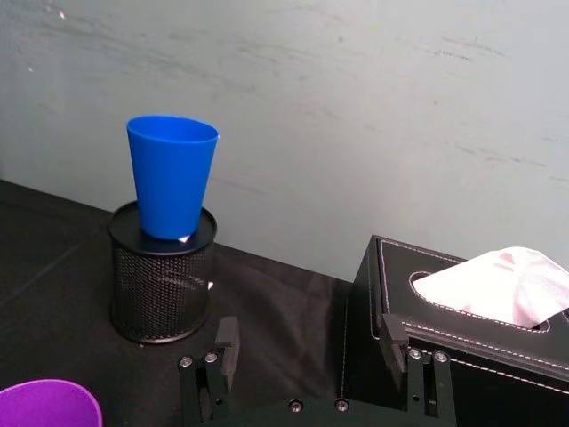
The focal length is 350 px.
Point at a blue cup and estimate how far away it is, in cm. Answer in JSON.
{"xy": [172, 147], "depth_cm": 22.4}
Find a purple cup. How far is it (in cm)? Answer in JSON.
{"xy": [42, 402], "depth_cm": 17.4}
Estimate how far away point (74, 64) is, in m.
0.665
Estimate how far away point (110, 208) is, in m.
0.804
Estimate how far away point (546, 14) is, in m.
0.472
